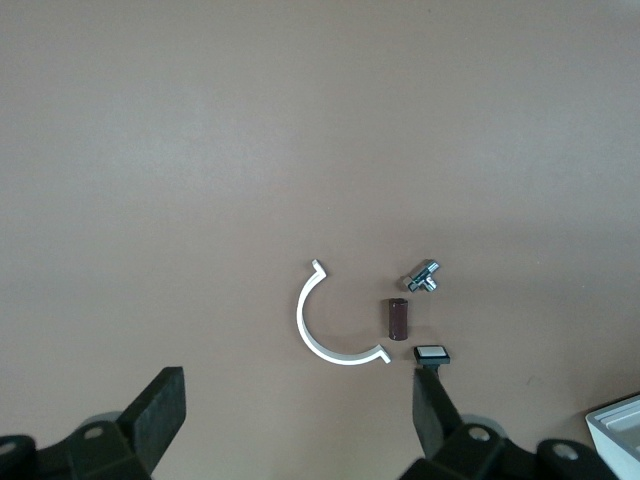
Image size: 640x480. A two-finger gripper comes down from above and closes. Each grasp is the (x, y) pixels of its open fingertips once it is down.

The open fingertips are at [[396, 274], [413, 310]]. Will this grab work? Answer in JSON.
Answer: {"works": false, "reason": "slips"}

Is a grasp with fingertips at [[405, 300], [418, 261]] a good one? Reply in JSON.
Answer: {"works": false, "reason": "blocked"}

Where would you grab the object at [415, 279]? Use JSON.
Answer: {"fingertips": [[412, 263], [435, 293]]}

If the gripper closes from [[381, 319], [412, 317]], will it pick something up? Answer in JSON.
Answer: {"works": true}

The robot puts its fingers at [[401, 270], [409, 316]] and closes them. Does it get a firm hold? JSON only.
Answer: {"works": false, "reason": "slips"}

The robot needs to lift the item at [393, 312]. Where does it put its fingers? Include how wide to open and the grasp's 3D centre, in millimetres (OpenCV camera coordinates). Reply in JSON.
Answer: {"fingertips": [[382, 318], [410, 317]], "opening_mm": 45, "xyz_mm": [117, 117, 617]}

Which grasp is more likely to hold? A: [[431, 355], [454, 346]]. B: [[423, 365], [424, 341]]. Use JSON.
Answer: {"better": "B", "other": "finger_hits_object"}

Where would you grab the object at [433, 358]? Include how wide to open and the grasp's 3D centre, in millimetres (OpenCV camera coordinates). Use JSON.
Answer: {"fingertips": [[403, 349], [455, 358]], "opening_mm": 87, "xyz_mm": [172, 178, 624]}

